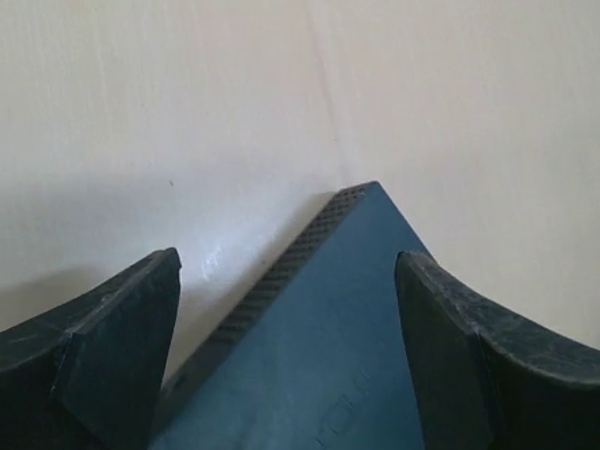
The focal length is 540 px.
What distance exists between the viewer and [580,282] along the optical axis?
314 millimetres

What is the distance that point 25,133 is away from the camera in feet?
0.538

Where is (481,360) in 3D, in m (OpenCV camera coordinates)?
(0.027, 0.020, 0.080)

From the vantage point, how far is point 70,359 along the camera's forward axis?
0.084 metres

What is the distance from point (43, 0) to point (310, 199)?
118 millimetres

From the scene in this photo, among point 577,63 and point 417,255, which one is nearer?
point 417,255

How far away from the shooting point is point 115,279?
120mm

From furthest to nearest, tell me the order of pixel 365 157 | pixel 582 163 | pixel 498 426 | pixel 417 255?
1. pixel 582 163
2. pixel 365 157
3. pixel 417 255
4. pixel 498 426

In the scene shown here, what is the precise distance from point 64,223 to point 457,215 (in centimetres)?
17.9

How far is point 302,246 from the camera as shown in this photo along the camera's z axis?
197mm

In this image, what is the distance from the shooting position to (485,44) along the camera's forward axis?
295 mm

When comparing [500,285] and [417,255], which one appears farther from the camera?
[500,285]

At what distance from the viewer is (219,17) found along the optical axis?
20.5 centimetres

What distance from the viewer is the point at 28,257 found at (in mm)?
161

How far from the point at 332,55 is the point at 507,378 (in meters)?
0.190

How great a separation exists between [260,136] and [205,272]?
58mm

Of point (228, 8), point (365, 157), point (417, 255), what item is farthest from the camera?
point (365, 157)

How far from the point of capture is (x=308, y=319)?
18.1 cm

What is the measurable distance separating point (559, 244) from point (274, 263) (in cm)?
19.2

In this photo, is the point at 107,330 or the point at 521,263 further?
the point at 521,263

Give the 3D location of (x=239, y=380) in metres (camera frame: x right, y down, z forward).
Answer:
(-0.018, 0.047, 0.165)

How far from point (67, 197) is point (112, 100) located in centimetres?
3.6

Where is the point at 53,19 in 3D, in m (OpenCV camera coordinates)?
(-0.080, -0.067, 0.172)
